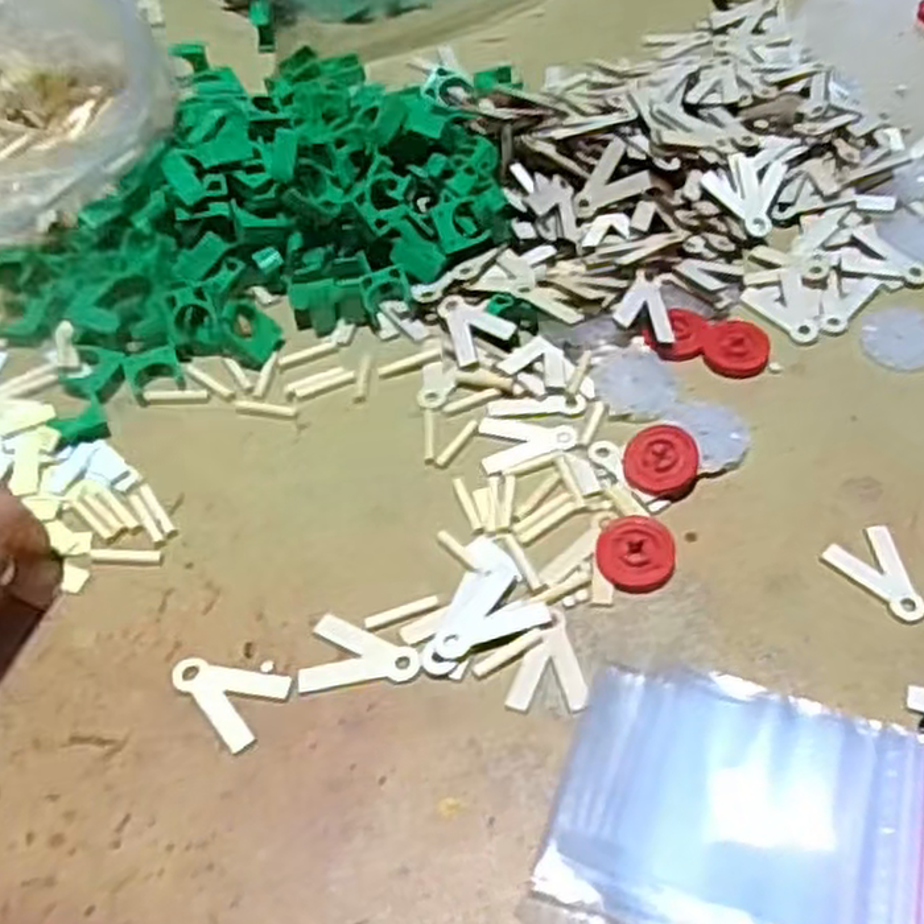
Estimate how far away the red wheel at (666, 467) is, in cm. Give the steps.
Edge pixels: (621, 461), (700, 461)
True size ~ 3.5 cm
Size in pixels = 700 - 621 = 79 px
Focal length ~ 990 px
Distance from the camera = focal length * true size / size in pixels = 990 * 3.5 / 79 = 43.9 cm
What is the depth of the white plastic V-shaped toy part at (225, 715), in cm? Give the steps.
Edge pixels: (170, 672), (255, 737)
True size ~ 4.0 cm
Size in pixels = sqrt((255 - 170)**2 + (737 - 672)**2) = 107 px
Distance from the camera = focal length * true size / size in pixels = 990 * 4.0 / 107 = 37.0 cm
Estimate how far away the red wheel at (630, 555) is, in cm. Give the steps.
Edge pixels: (594, 554), (676, 554)
True size ~ 3.4 cm
Size in pixels = 676 - 594 = 82 px
Distance from the camera = focal length * true size / size in pixels = 990 * 3.4 / 82 = 41.0 cm
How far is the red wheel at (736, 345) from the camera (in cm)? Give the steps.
Edge pixels: (700, 349), (771, 349)
True size ~ 3.4 cm
Size in pixels = 771 - 700 = 71 px
Distance from the camera = focal length * true size / size in pixels = 990 * 3.4 / 71 = 47.4 cm
